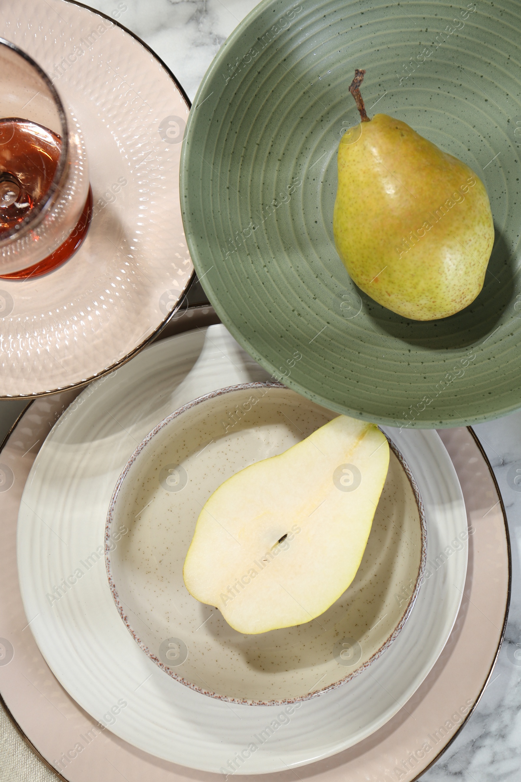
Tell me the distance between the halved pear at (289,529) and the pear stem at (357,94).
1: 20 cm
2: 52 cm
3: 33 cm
1
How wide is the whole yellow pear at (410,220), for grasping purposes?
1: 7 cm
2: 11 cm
1
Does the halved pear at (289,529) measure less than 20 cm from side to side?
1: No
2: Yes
2
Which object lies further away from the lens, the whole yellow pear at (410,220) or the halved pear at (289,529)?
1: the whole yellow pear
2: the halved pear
2
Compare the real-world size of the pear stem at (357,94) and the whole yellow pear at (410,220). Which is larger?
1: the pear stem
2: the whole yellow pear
2
